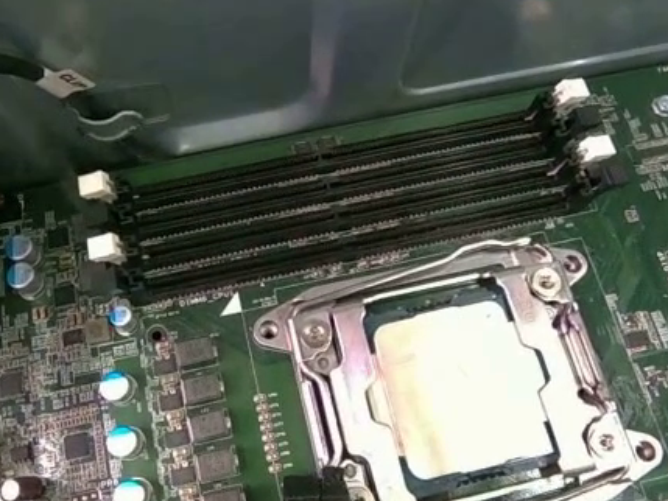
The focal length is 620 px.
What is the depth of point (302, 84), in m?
0.186
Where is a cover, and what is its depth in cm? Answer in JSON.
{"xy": [365, 420], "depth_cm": 16.6}
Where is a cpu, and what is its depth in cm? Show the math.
Location: (466, 378)
Opposite edges: (444, 306), (484, 468)
Apparent size = sqrt((484 - 444)**2 + (468 - 306)**2) = 167 px
Real size ~ 4.4 cm
Distance from the camera = focal length * real size / apparent size = 620 * 4.4 / 167 = 16.3 cm
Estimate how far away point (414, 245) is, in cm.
18.8
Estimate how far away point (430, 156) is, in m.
0.198
